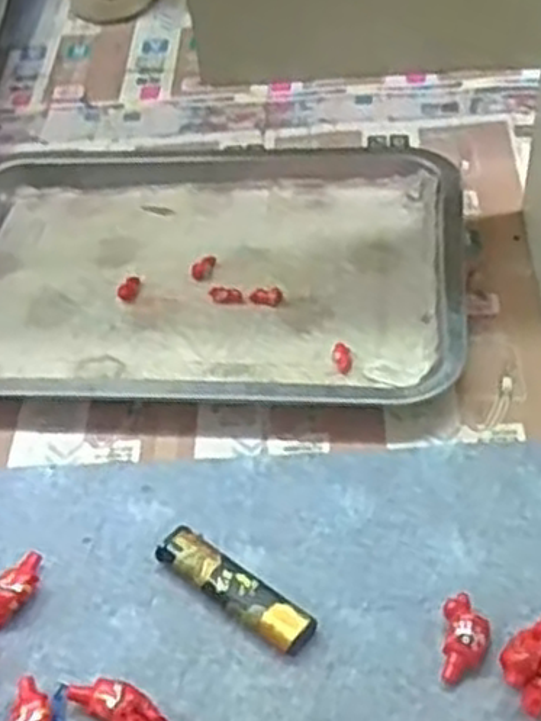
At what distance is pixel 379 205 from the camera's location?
23.83 inches

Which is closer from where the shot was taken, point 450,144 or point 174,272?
point 174,272

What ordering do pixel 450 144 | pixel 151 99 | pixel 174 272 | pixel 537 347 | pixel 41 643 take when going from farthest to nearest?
pixel 151 99
pixel 450 144
pixel 174 272
pixel 537 347
pixel 41 643

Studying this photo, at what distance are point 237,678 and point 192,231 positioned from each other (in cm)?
29.9

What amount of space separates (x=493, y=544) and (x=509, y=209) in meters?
0.245

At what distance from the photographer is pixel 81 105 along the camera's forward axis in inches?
28.19

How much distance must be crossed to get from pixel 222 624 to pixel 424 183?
12.21 inches

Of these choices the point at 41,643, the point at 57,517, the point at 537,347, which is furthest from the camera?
the point at 537,347

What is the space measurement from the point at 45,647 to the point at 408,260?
29.4 cm

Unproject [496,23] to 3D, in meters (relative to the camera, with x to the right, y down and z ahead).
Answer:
(0.158, -0.233, 0.703)

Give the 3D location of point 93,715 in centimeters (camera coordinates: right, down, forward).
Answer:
(-7.2, 14.4, 38.8)

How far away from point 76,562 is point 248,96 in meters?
0.392

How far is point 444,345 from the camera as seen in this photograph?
1.640 ft

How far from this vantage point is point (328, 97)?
0.696 m

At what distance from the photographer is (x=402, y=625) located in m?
0.414

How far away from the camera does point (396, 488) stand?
0.466 m

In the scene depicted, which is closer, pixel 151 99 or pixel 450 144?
pixel 450 144

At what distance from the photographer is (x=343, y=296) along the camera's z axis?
55.8 centimetres

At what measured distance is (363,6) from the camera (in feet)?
2.317

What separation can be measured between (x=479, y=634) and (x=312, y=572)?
7.9 cm

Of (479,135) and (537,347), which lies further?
(479,135)

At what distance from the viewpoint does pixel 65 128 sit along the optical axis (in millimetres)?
699

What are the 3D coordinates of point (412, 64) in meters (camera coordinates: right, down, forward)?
(0.102, -0.212, 0.724)
